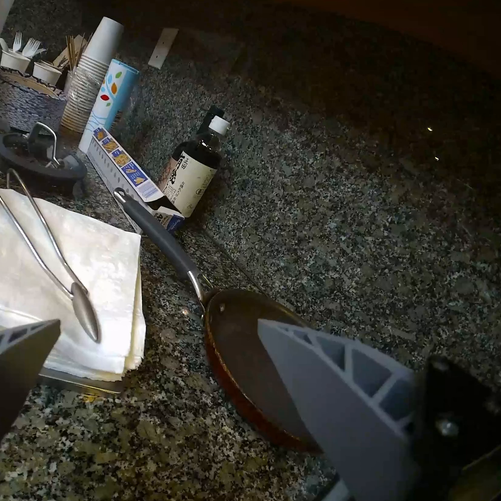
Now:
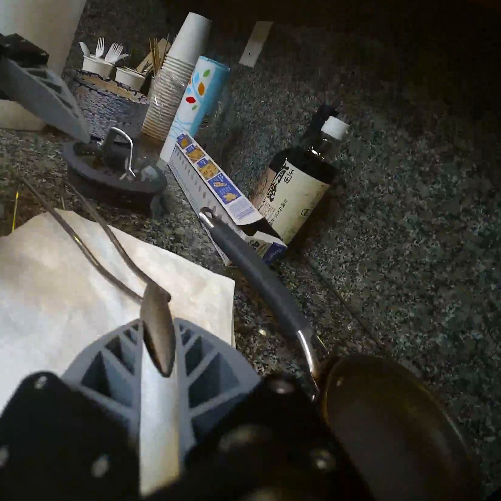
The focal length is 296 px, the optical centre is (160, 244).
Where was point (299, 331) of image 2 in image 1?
[189, 272]
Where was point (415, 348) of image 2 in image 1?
[287, 289]
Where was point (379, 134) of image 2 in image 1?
[256, 129]
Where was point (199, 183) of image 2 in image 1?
[114, 170]
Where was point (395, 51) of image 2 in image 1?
[272, 60]
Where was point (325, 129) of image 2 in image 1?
[211, 126]
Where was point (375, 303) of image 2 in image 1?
[256, 259]
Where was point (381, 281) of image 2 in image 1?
[259, 241]
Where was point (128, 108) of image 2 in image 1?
[48, 104]
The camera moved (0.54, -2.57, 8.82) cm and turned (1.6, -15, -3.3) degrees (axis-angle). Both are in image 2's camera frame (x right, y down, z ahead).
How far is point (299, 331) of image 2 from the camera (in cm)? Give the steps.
In image 1: (189, 272)
Lens distortion: too large to triangulate
Estimated depth ≈ 23.4 cm
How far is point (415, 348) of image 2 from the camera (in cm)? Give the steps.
In image 1: (287, 289)
Lens distortion: too large to triangulate
Estimated depth ≈ 30.6 cm
